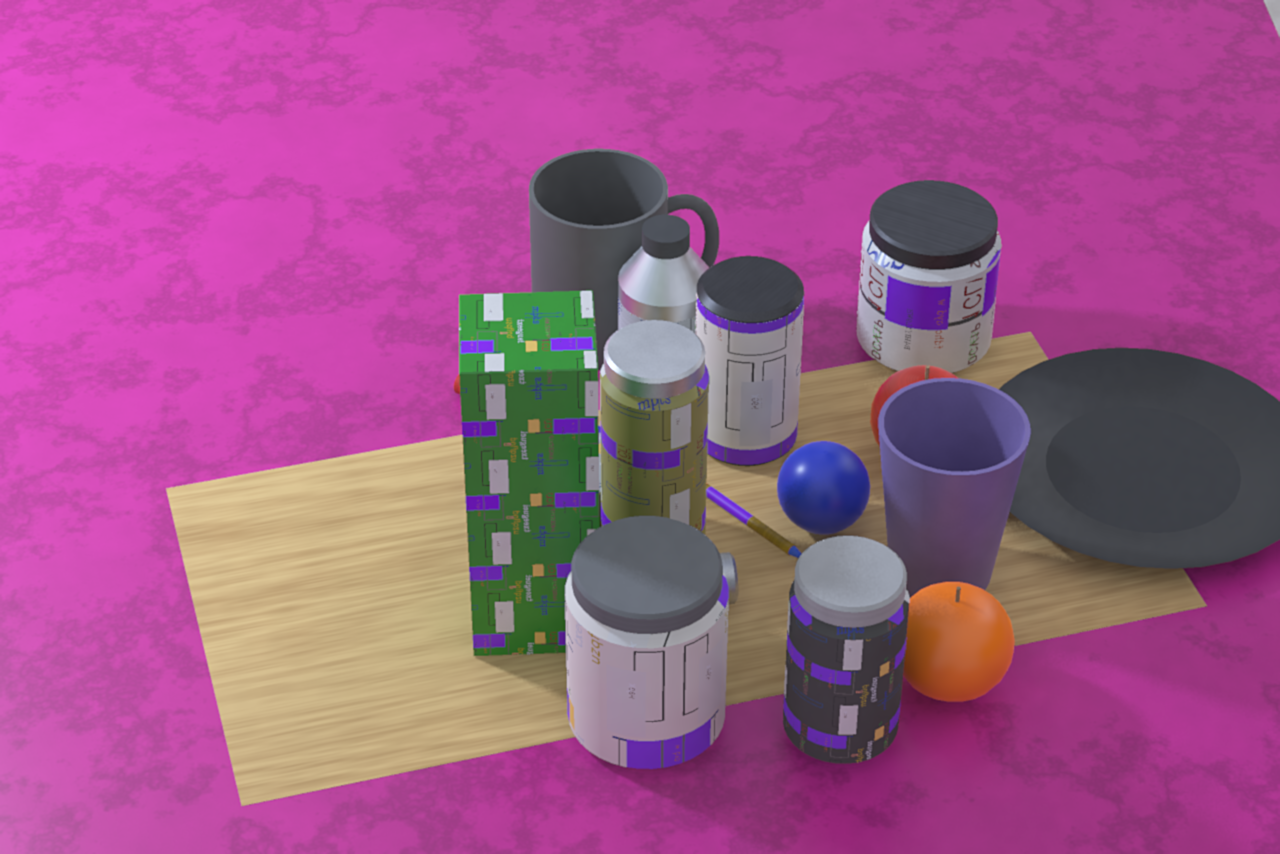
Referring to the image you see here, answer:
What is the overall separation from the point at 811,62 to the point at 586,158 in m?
0.35

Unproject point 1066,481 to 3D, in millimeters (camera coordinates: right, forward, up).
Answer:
(266, 1730, -34)

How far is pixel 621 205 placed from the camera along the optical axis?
1.84 m

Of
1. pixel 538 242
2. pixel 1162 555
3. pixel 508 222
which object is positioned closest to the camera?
pixel 1162 555

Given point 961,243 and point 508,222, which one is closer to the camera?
point 961,243

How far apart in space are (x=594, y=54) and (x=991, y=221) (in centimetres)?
45.5

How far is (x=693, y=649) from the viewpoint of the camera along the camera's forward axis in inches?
58.71

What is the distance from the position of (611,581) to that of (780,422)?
0.27m

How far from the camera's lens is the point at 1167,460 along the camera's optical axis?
1.75m

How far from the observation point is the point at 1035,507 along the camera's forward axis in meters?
1.70

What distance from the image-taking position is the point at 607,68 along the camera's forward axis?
2.10 meters

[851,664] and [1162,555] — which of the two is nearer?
[851,664]

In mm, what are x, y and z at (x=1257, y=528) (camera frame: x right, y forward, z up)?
(375, 1684, -62)

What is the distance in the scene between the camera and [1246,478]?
1731 mm

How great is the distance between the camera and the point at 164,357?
6.007 ft

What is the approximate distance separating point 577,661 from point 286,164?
2.040ft

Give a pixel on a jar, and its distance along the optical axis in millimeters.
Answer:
(646, 642), 1480 millimeters

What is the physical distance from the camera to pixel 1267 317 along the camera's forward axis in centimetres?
186.6
